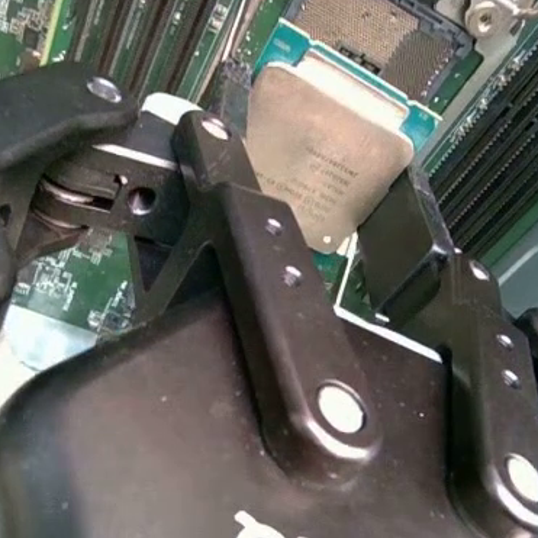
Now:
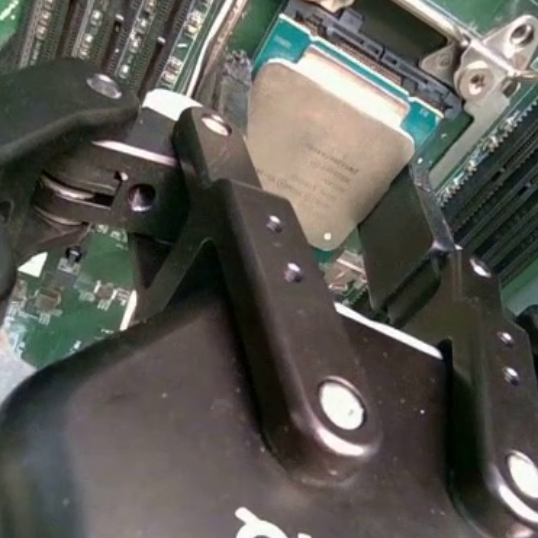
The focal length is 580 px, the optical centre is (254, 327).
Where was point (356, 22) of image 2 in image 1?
out of view
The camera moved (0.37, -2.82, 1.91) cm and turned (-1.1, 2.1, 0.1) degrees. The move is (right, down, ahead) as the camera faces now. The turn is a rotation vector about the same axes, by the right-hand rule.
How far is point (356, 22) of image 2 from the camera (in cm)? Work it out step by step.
In image 1: out of view, so can't triangulate
Depth by eye ≈ 13.0 cm
